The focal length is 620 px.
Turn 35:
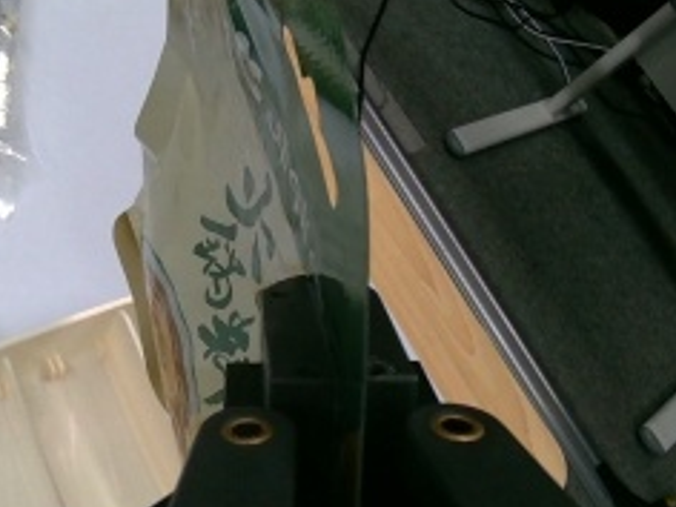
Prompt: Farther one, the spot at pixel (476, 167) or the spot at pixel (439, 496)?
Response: spot at pixel (476, 167)

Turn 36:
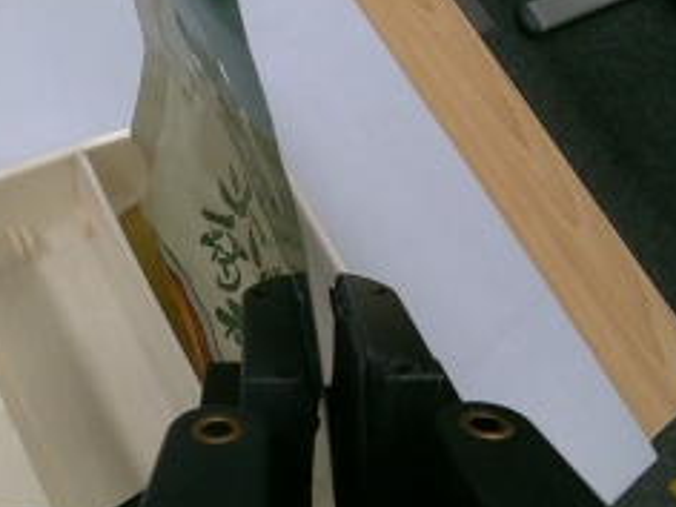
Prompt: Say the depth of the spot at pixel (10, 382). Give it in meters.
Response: 0.20

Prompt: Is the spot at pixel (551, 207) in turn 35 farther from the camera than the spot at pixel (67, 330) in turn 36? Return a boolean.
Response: True

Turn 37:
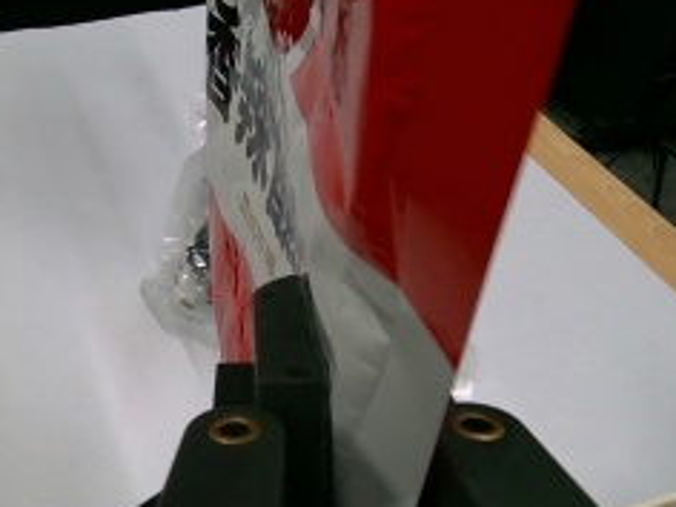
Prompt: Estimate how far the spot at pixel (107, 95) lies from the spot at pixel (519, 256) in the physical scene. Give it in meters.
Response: 0.33

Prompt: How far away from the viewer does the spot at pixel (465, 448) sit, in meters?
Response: 0.07

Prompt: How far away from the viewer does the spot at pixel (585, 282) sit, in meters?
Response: 0.42

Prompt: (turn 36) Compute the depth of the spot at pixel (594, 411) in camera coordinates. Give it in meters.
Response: 0.30

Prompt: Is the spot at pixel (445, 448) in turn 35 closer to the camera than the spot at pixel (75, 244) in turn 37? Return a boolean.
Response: True

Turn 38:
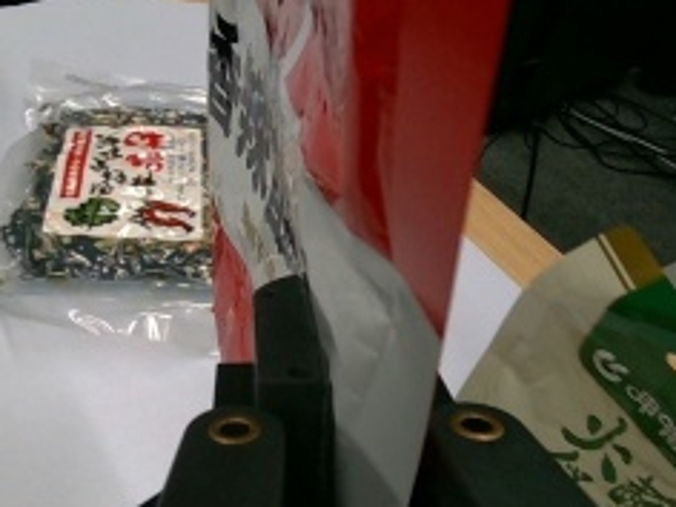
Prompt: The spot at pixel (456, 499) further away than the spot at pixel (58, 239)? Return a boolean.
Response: False

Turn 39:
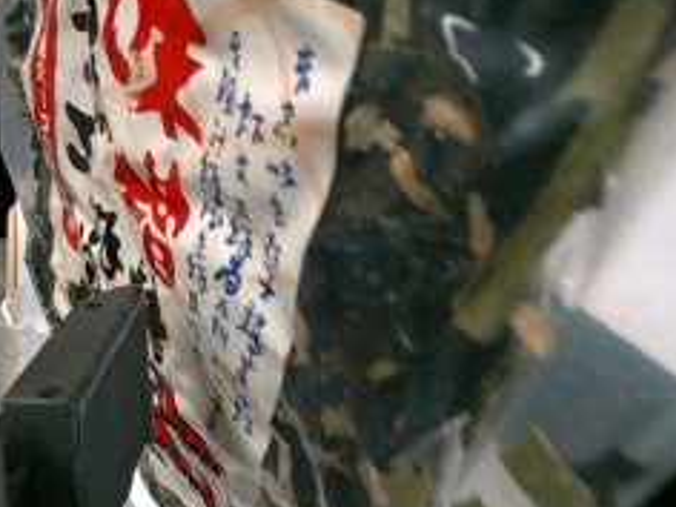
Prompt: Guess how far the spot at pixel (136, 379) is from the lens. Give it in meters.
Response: 0.10

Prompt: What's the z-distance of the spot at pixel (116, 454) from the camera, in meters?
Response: 0.09

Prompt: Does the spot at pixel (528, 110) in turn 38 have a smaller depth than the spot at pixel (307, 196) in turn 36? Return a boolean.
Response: False

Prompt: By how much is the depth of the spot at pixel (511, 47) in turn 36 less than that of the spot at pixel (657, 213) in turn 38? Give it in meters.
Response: 0.35

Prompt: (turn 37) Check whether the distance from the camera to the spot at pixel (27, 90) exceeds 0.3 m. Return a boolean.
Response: True

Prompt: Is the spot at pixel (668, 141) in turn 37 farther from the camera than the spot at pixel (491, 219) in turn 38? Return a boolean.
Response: True

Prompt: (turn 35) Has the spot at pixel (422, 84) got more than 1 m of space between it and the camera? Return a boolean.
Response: True

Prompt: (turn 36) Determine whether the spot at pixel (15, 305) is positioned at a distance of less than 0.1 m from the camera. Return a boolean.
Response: False

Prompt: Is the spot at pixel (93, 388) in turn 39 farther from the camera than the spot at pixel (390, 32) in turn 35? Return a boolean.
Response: False

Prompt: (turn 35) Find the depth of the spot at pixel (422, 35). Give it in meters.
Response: 1.63

